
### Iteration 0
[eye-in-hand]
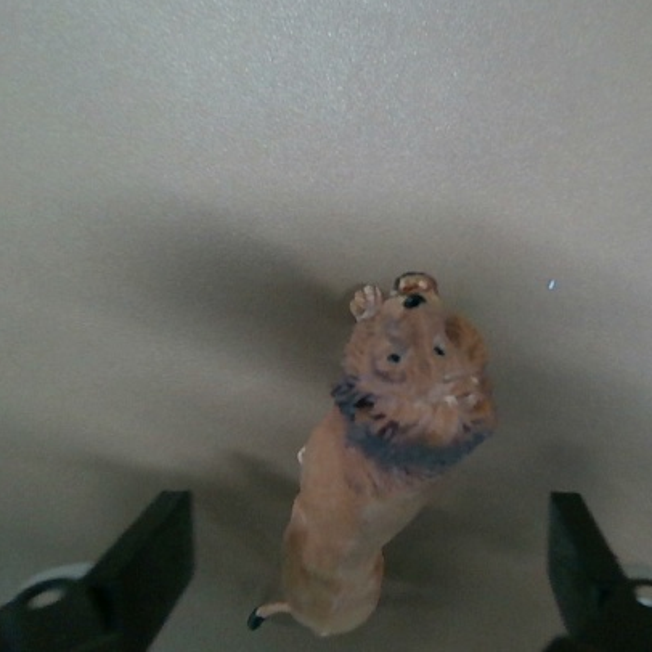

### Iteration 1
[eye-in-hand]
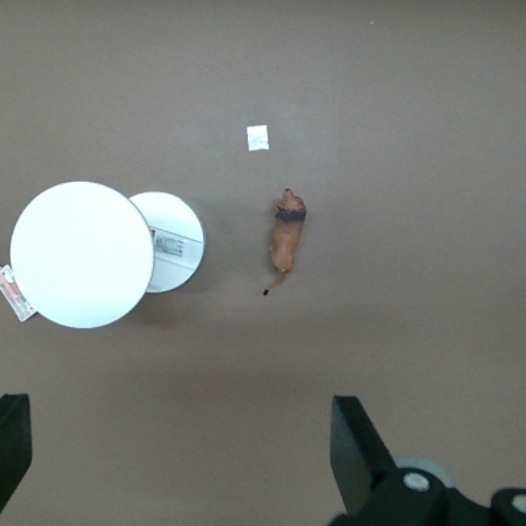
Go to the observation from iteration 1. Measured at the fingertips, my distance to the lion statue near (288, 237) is 16 inches.
